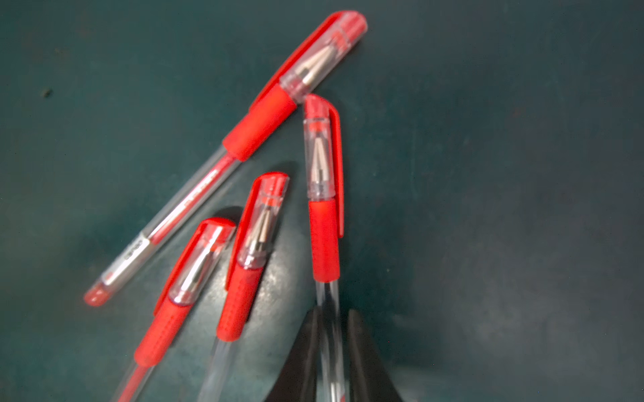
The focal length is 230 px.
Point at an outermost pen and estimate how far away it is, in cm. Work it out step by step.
Position in the image: (253, 240)
Opposite edges: (226, 283), (256, 291)
Apparent span = √((256 − 226)² + (291 − 283)²) = 31 px
Real span ≈ 1.2 cm
Distance from the camera = focal length × real span / apparent span = 230 × 1.2 / 31 = 8.9 cm
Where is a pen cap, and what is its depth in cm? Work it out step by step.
Position in the image: (327, 51)
Opposite edges: (312, 43), (336, 64)
Apparent span = √((336 − 312)² + (64 − 43)²) = 32 px
Real span ≈ 1.1 cm
Distance from the camera = focal length × real span / apparent span = 230 × 1.1 / 32 = 7.9 cm
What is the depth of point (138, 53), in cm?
9.2
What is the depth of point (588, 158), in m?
0.089
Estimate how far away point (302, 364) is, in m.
0.062
